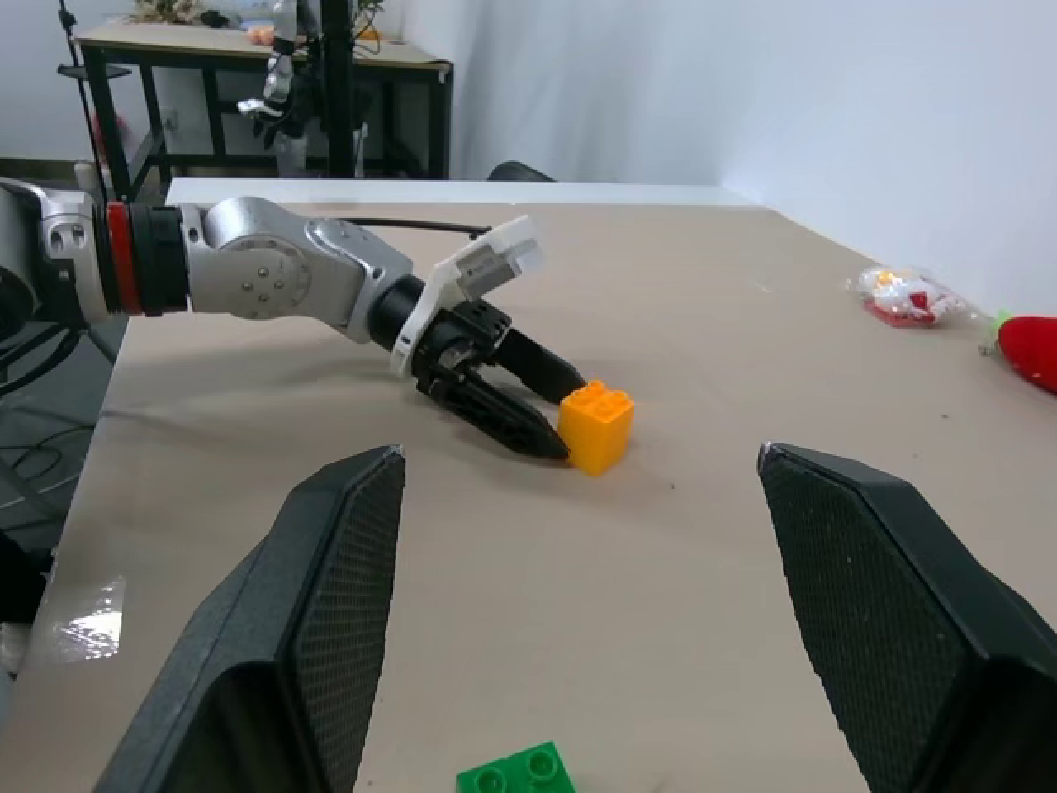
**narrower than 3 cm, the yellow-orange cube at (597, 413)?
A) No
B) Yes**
A

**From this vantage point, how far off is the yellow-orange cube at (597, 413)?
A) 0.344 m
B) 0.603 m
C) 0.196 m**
A

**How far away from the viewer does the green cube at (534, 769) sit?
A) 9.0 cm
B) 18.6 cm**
B

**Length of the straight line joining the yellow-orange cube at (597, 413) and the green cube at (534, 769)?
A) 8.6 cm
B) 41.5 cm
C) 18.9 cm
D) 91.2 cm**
C

